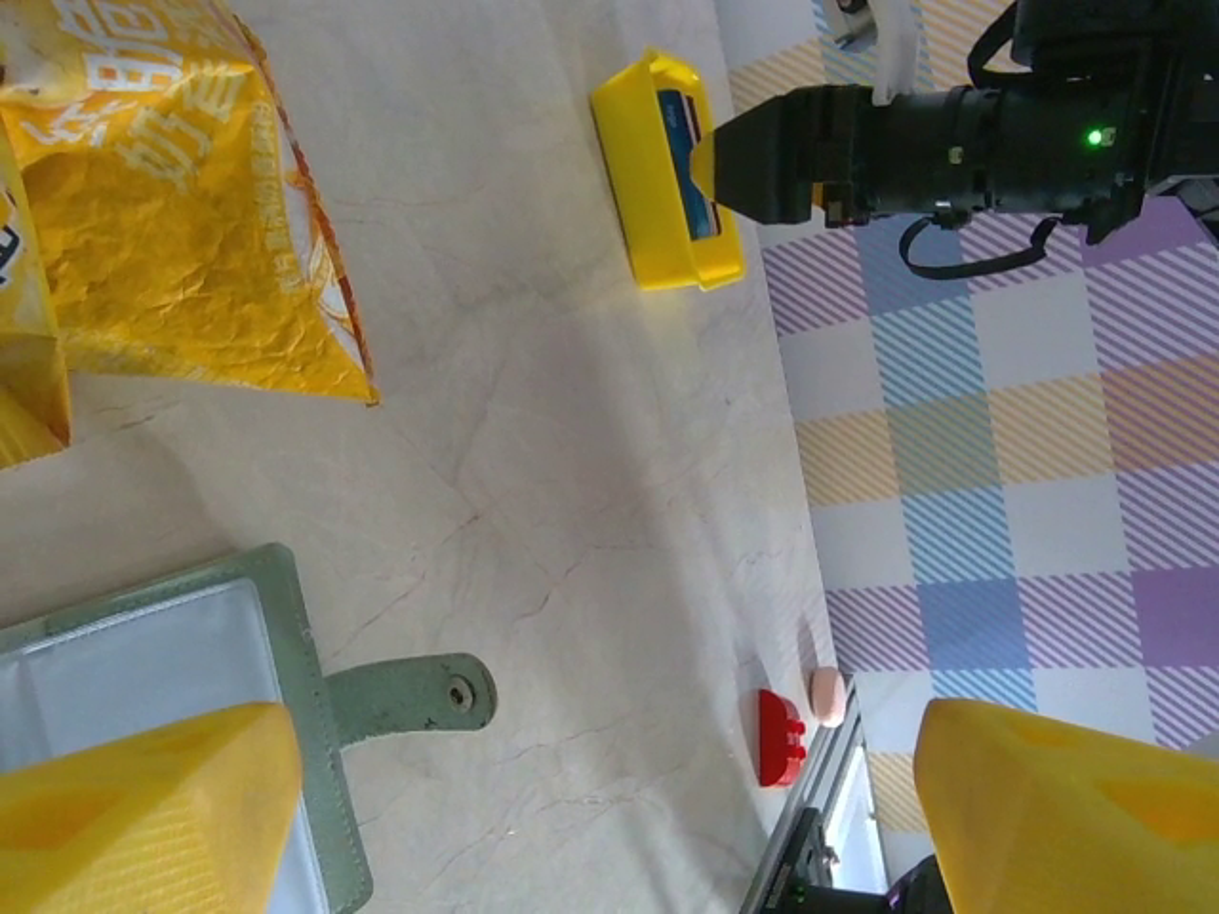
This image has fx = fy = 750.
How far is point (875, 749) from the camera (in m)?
0.77
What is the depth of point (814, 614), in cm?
66.5
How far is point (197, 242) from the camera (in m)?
0.14
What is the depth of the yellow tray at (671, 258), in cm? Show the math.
Actual size ~ 12.0 cm
Opposite edges: (639, 61), (694, 282)
Apparent size = sqrt((694 - 639)**2 + (282 - 61)**2) = 228 px
Distance from the camera = focal length * actual size / apparent size = 750 * 12.0 / 228 = 39.5 cm
